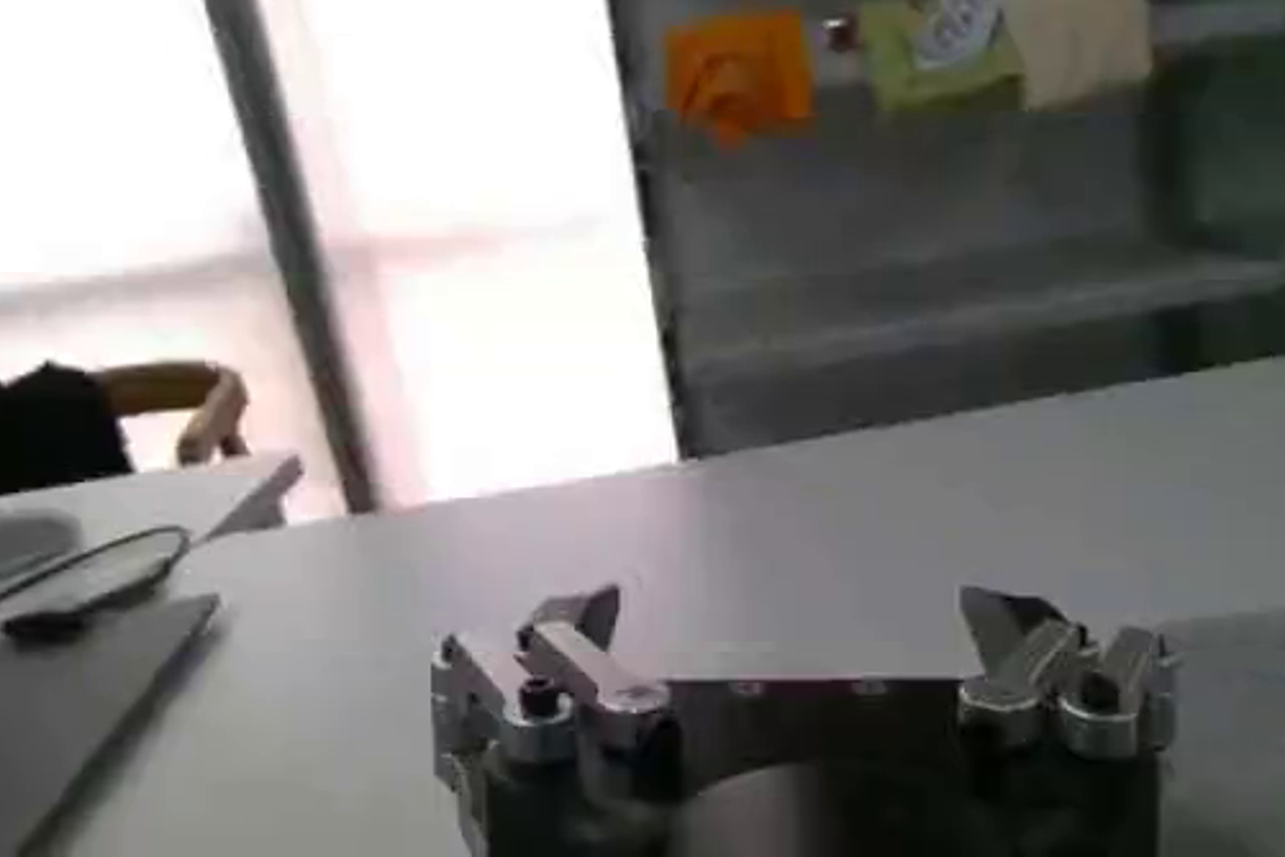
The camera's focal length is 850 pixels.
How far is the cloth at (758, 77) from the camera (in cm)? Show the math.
True size: about 17.7 cm
Endpoints: (669, 85), (809, 74)
Apparent size = sqrt((809 - 669)^2 + (85 - 74)^2) = 140 px
Distance from the camera = focal length * true size / apparent size = 850 * 17.7 / 140 = 107.5 cm
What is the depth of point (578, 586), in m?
0.460
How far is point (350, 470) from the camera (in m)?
1.743
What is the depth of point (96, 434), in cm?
145.8
